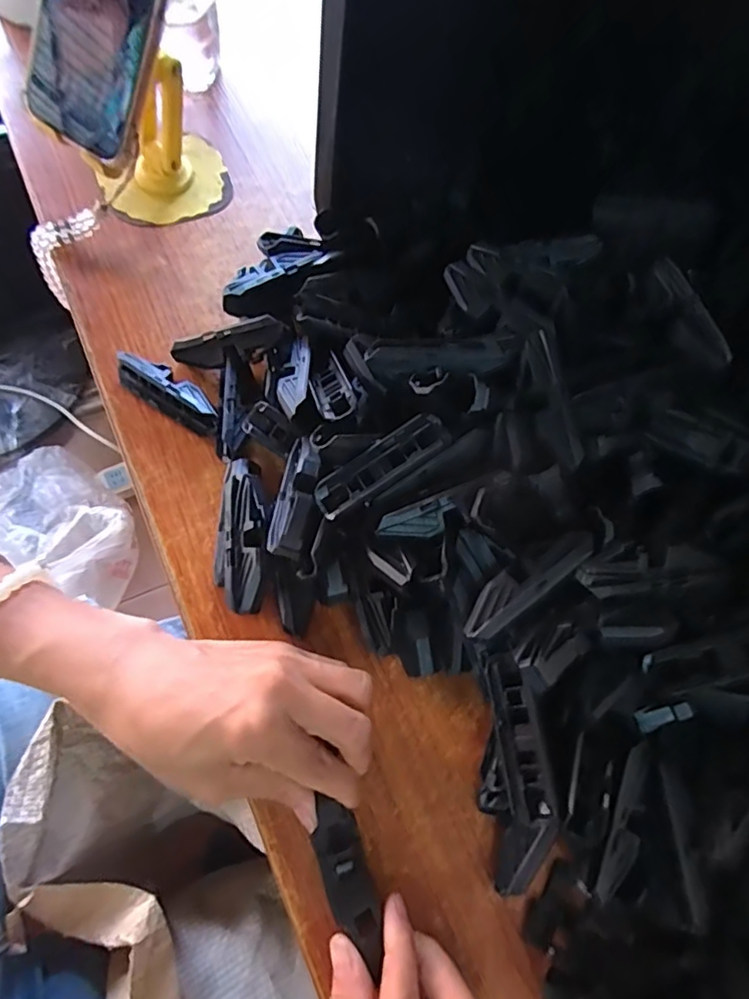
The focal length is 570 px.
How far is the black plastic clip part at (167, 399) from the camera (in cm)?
34.1
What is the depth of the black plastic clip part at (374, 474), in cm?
28.6
